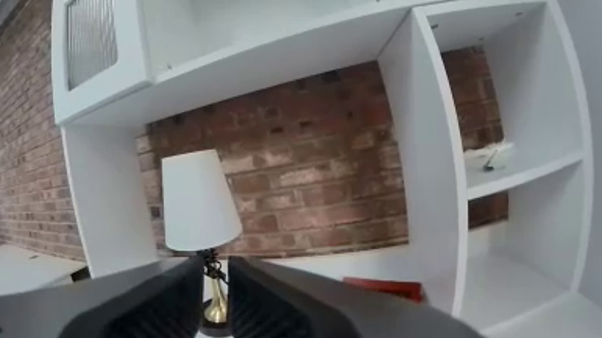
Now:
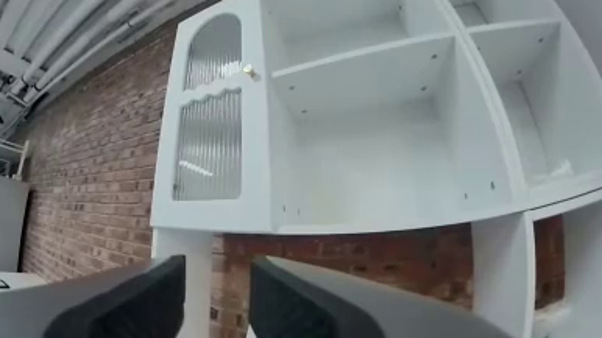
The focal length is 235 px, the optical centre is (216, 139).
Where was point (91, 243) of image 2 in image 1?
[40, 189]
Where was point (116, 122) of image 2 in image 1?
[33, 63]
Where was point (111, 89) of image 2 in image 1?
[23, 33]
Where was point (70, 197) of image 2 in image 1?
[12, 154]
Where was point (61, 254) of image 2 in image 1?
[20, 213]
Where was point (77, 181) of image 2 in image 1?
[13, 137]
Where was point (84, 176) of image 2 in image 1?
[18, 128]
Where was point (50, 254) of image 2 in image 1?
[12, 218]
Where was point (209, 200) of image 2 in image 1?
[95, 75]
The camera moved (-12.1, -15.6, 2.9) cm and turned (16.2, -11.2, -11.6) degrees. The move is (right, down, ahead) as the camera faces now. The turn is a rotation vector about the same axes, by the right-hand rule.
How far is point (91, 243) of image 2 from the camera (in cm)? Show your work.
In image 1: (40, 189)
Lens distortion: too large to triangulate
Depth by eye ≈ 117.9 cm
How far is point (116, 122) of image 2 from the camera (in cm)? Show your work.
In image 1: (33, 63)
Lens distortion: too large to triangulate
Depth by eye ≈ 141.5 cm
